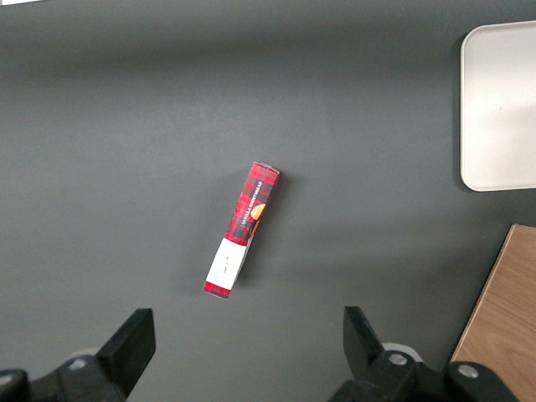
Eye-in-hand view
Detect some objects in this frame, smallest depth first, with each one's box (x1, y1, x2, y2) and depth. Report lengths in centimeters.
1. red plaid box: [204, 162, 280, 299], 47.3 cm
2. brown wooden board: [452, 224, 536, 402], 50.9 cm
3. white tray: [461, 21, 536, 191], 52.4 cm

